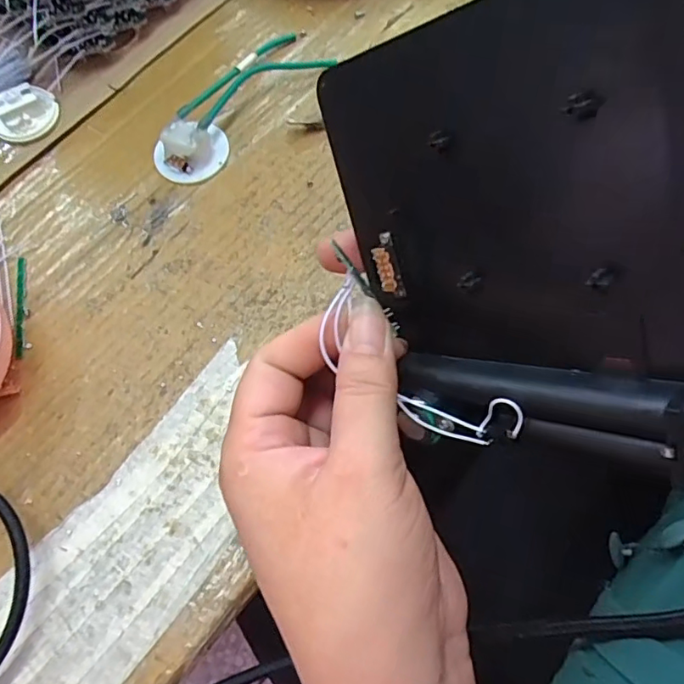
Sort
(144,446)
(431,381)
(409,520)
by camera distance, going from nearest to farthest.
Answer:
(409,520) < (431,381) < (144,446)

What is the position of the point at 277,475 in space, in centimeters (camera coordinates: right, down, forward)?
(-2.0, 4.1, 17.1)

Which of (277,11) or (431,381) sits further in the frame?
(277,11)

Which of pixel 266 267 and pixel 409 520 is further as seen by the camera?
pixel 266 267

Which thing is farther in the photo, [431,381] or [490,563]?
[490,563]

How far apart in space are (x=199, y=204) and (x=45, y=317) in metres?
0.099

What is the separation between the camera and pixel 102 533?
9.58 inches

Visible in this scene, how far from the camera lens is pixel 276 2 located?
1.187 feet

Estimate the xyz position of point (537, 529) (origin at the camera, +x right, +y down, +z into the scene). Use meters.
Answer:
(0.082, 0.079, 0.233)

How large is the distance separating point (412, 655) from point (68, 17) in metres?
0.358

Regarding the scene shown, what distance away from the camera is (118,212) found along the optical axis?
1.002 ft

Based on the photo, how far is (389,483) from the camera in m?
0.156

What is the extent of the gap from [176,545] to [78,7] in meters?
0.296

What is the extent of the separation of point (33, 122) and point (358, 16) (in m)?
0.208

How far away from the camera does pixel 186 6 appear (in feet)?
1.172

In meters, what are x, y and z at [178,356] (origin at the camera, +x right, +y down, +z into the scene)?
(-0.081, 0.007, 0.273)

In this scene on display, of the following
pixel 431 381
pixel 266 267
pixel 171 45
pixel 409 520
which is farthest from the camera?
pixel 171 45

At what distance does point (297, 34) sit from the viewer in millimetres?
351

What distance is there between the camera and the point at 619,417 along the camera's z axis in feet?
0.497

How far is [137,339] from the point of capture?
0.278 m

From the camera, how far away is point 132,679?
0.728 feet

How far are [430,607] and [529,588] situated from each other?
0.299 feet

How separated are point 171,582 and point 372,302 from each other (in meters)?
0.150
